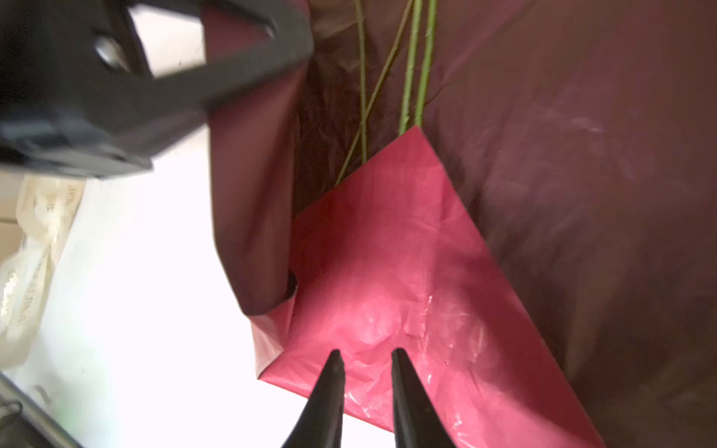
Q1. Of the surface at (216, 269) and the surface at (438, 399), which has the smaller depth?
A1. The surface at (438, 399)

Q2. Estimate depth: the surface at (532, 185). Answer in cm.
A2. 15.7 centimetres

Q3. From where this photo was taken, how far away is the surface at (443, 394) in cm?
A3. 15.5 centimetres

Q4. the depth at the surface at (619, 176) in cm?
A4. 14.1 centimetres

Q5. Estimate, in the real 3D scene, the distance from the surface at (622, 398) to the surface at (438, 399). Answer in cm.
A5. 9.3 centimetres

Q6. Tell me the distance between the surface at (573, 211) and the surface at (216, 269). Answer in cm.
A6. 28.4 centimetres

Q7. Estimate how far from the lens the surface at (573, 211) is. Answer in cm.
A7. 14.7 centimetres

